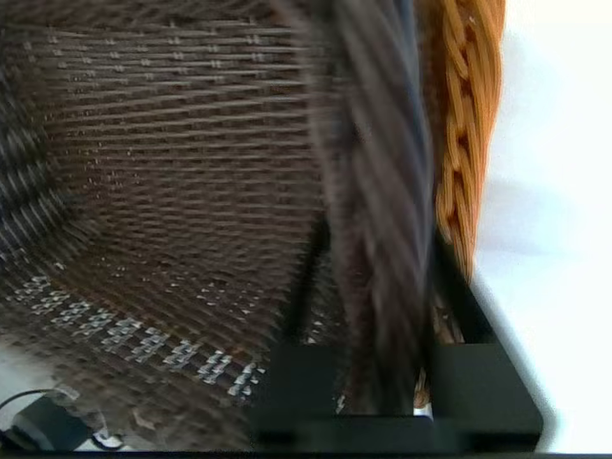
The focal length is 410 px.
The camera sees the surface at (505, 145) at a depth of 24 cm.
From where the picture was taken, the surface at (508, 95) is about 23 cm away.
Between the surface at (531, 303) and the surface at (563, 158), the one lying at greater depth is the surface at (531, 303).
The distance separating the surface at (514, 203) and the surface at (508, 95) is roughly 6 cm.
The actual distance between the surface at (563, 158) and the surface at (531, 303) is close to 10 cm.
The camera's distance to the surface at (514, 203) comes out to 25 cm.
